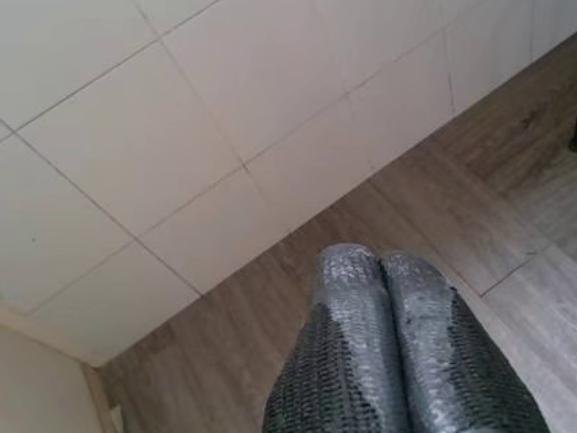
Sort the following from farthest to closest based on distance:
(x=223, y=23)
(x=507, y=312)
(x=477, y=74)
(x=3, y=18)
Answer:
(x=477, y=74)
(x=507, y=312)
(x=223, y=23)
(x=3, y=18)

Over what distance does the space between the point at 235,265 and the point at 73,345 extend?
0.957 feet

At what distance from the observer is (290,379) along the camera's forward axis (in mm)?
63

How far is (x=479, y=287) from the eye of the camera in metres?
0.83

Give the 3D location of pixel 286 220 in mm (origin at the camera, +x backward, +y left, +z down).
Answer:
(-985, 1, 8)

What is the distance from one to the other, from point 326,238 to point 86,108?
473 millimetres

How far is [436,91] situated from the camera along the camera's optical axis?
3.112ft

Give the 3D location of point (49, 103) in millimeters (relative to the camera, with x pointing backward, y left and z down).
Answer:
(-639, 265, -126)

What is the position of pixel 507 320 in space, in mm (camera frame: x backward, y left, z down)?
(-791, -327, 156)

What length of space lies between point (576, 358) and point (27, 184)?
29.59 inches

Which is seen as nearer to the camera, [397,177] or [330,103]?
[330,103]

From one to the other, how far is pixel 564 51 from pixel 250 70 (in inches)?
26.47

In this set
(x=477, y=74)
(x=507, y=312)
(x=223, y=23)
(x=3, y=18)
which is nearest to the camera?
(x=3, y=18)

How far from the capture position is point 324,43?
2.507 ft

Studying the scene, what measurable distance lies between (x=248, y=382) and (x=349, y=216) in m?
0.33

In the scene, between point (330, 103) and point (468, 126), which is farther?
point (468, 126)

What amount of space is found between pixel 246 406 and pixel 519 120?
0.69 metres

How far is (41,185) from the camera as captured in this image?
2.309ft

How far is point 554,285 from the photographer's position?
2.596 feet

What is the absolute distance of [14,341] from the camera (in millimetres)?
818

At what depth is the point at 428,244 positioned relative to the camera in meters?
0.91

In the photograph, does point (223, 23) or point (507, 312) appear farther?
point (507, 312)

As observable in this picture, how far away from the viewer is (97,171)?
0.73 meters
